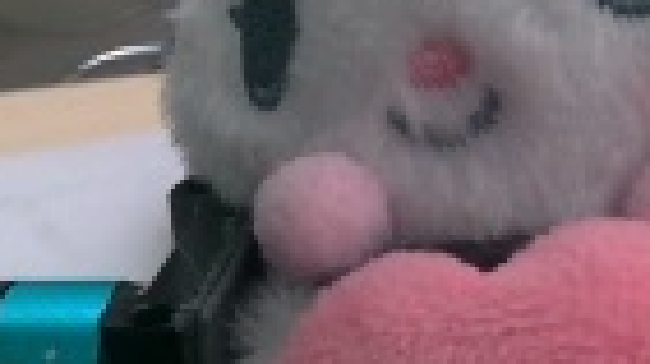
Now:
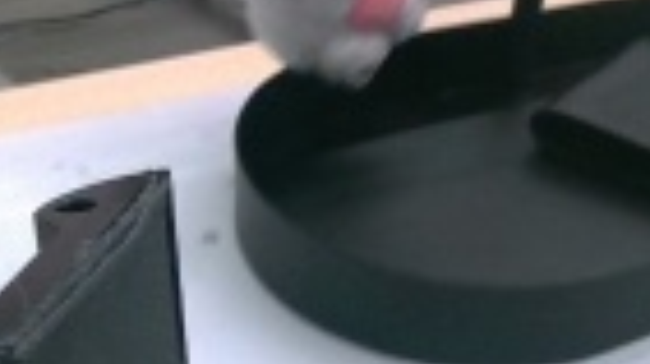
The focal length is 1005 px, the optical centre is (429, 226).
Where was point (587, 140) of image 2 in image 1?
hidden
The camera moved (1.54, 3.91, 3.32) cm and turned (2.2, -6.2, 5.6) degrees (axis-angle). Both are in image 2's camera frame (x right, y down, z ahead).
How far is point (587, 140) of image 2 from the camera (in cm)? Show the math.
Match in image 1: hidden, so can't triangulate
Estimated depth ≈ 36.3 cm
